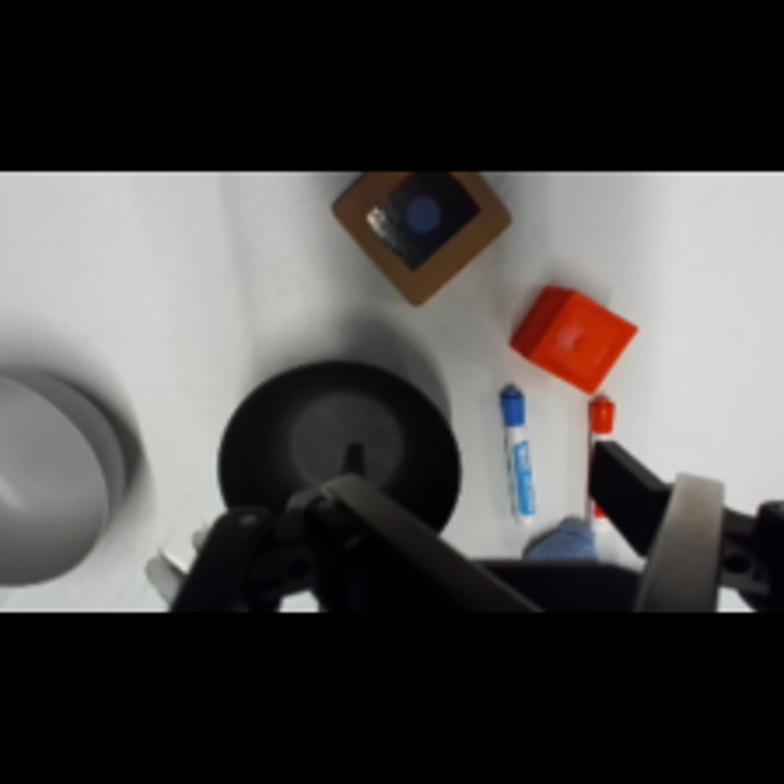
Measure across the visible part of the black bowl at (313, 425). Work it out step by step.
Real span: about 16.4 cm
Edge pixels: (227, 428), (457, 454)
Apparent span = sqrt((457 - 227)^2 + (454 - 428)^2) = 231 px
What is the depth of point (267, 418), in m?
0.325
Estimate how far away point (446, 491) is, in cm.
31.7
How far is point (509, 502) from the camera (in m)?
0.376
